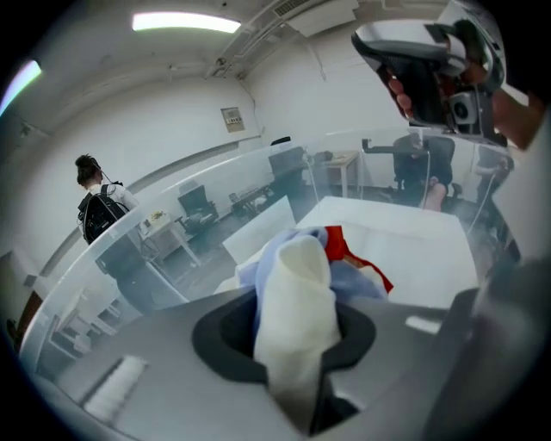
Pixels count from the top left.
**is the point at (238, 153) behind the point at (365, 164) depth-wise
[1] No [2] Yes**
2

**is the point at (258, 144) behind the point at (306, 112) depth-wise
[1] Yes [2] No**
1

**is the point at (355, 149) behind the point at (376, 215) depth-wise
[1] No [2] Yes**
1

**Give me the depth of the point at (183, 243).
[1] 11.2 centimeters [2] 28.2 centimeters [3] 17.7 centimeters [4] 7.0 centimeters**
3

